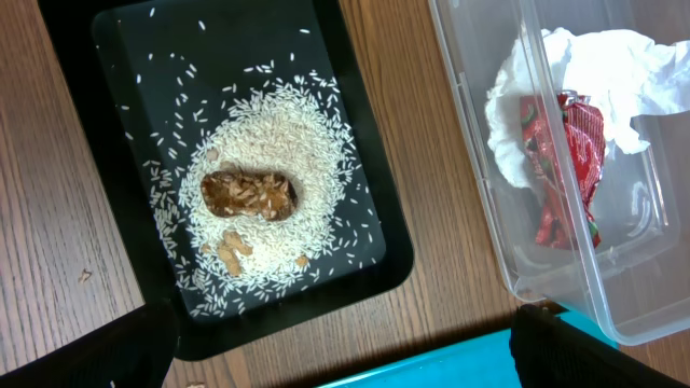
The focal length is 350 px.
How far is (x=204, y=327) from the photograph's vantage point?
27.1 centimetres

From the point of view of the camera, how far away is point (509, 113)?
0.284m

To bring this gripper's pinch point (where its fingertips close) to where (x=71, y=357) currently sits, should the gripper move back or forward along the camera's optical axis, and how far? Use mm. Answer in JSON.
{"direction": "back", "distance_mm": 34}

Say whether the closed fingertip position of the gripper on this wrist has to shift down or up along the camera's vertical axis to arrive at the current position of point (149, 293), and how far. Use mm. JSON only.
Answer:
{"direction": "down", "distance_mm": 32}

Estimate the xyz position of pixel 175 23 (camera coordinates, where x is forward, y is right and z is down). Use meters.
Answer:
(0.265, -0.130, -0.131)

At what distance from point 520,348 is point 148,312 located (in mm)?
94

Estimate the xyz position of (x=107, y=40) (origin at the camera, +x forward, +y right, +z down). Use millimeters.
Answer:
(257, -177, -115)

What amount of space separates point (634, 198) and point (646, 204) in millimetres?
14

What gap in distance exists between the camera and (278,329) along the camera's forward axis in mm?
259

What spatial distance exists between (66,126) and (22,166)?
41mm

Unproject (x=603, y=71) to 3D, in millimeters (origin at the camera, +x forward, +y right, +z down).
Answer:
(296, 220, -105)

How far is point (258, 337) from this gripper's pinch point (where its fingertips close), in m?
0.186

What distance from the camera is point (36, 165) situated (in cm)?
25.1

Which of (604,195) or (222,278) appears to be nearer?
(222,278)

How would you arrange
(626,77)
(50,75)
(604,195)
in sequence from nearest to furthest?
(50,75)
(626,77)
(604,195)

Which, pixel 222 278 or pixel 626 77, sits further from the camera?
pixel 626 77

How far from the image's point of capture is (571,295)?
0.249 meters

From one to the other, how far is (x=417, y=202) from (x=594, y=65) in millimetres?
190

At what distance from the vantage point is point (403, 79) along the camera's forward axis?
299 mm

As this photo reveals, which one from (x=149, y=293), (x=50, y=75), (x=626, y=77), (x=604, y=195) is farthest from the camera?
(x=604, y=195)

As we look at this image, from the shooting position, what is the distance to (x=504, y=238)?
0.312 metres

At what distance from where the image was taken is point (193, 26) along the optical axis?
0.877 ft

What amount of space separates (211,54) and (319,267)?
7.40 inches

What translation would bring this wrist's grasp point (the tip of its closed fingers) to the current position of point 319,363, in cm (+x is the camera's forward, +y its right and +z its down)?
(19.5, -2.1, 10.7)

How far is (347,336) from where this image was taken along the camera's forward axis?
0.965 feet

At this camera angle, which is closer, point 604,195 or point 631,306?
point 631,306

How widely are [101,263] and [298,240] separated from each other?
0.147 metres
